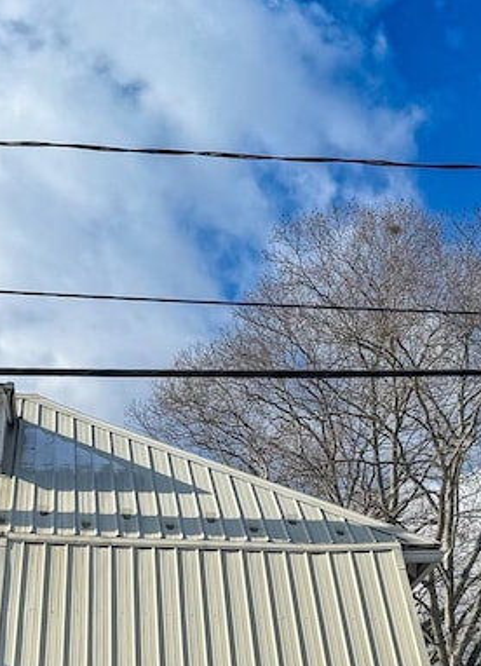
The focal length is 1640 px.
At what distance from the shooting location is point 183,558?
1725 cm

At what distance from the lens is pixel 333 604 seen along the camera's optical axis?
16916 mm

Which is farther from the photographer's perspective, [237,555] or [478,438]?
[478,438]

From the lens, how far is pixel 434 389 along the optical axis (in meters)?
30.8

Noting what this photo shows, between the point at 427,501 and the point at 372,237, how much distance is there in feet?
16.7

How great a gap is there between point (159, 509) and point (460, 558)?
1443 cm

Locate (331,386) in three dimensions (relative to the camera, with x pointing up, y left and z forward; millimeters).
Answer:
(-1026, -1748, 31719)

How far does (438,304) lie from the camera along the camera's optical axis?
2989 cm

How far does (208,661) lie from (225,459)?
659 inches

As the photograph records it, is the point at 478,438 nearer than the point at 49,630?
No

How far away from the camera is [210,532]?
58.2ft

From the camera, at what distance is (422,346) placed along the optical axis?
30832mm

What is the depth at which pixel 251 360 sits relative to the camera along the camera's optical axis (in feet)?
105

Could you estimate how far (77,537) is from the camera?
56.2 feet

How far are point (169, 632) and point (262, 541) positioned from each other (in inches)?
70.5

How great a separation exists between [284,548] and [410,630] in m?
1.70

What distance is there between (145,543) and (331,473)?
47.2ft

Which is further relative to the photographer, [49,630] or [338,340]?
[338,340]

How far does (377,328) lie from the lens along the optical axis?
3055cm

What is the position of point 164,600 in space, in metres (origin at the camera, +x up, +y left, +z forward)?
(-2.73, 0.77, 16.64)

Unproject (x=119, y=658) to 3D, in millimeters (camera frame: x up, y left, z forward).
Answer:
(-3166, 1173, 15819)
